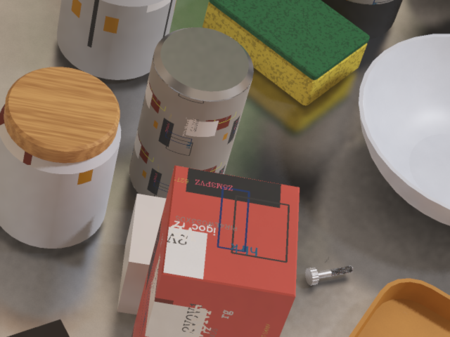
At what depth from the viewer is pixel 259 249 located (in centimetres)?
69.4

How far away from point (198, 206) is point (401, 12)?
0.473 metres

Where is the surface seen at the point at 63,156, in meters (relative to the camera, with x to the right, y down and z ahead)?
(-0.099, -0.007, 0.824)

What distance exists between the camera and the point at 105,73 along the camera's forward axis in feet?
3.266

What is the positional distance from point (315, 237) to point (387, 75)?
14.7 cm

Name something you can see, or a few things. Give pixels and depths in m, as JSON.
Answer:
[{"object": "can", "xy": [190, 107], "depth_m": 0.854}, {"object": "bolt", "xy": [316, 275], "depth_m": 0.911}]

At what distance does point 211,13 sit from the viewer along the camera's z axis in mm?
1046

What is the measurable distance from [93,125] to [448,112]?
328 mm

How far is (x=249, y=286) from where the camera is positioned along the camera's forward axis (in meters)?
0.678

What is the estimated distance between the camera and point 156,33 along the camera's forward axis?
38.62 inches

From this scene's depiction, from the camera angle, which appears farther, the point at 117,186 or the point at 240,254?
the point at 117,186

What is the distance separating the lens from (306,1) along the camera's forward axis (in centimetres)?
105.5

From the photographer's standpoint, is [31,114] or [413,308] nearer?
[31,114]

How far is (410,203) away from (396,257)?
3.9 centimetres

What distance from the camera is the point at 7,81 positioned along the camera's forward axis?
987 mm

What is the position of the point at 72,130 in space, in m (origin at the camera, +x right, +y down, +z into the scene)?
(-0.095, -0.024, 0.830)

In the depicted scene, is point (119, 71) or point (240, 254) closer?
point (240, 254)

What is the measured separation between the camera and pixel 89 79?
861 millimetres
